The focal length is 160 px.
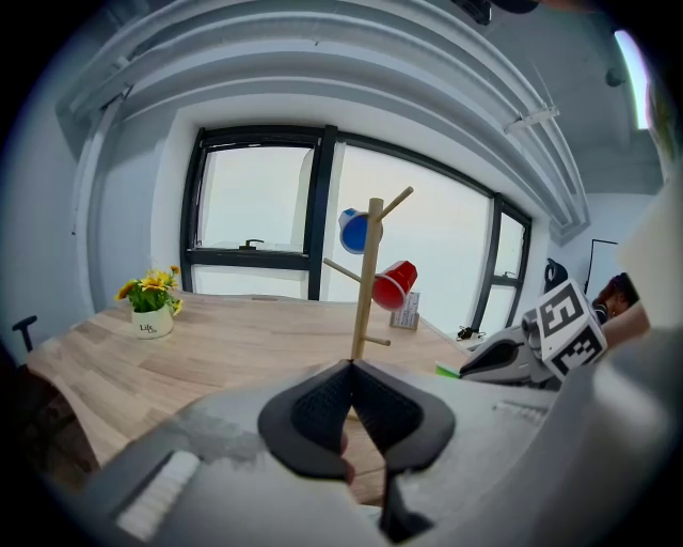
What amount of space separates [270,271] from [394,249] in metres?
0.874

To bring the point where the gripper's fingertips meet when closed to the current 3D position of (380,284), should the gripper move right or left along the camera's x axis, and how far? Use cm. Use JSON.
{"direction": "right", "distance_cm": 4.8}

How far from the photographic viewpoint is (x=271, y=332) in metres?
0.440

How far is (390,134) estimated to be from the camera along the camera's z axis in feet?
2.684

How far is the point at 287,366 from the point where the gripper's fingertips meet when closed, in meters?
0.286

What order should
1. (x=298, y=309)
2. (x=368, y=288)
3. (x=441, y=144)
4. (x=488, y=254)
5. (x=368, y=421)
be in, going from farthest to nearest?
(x=488, y=254) > (x=441, y=144) > (x=298, y=309) > (x=368, y=288) > (x=368, y=421)

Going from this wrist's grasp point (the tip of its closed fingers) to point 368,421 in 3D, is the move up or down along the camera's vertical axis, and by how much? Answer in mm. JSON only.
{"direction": "down", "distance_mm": 37}

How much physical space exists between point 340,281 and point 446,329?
3.867 feet

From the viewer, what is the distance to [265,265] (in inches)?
37.53

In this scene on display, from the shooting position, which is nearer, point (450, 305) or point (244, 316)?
point (244, 316)

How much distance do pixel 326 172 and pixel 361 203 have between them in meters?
0.310

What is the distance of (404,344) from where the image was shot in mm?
449

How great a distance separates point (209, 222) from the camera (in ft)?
2.892

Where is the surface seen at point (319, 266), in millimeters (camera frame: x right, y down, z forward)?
(-158, -67, 976)

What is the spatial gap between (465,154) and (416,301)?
3.708ft

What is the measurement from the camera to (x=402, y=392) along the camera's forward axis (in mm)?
62

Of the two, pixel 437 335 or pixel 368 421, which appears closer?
pixel 368 421

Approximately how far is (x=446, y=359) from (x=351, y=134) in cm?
130.6

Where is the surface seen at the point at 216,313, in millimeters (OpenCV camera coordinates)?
(-468, 130, 485)

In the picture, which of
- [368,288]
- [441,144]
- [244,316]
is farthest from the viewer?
[441,144]

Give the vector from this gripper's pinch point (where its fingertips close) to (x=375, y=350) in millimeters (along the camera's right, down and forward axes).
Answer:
(73, 146, 301)

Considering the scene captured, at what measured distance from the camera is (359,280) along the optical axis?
0.242 metres

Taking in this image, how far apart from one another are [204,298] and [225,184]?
774 mm

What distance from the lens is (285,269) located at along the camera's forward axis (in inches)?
39.63

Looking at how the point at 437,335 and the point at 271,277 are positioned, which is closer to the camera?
the point at 437,335

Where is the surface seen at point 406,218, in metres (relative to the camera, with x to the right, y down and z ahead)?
(0.447, -0.436, 1.107)

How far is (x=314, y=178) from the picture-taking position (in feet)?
2.867
